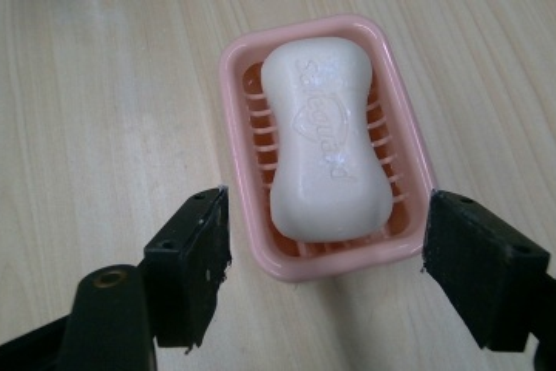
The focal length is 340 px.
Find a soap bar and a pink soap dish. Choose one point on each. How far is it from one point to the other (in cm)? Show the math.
Soap bar: at (329, 190), depth ≈ 13.1 cm
Pink soap dish: at (295, 260), depth ≈ 14.2 cm
Difference in the image plane ≈ 3.2 cm
Depth difference = 14.2 − 13.1 = 1.1 cm
Straight-line distance = √(difference in the image plane² + depth difference²) = √(3.2² + 1.1²) = 3.4 cm
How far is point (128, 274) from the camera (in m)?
0.066
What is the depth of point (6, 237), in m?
0.181
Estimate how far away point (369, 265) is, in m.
0.139
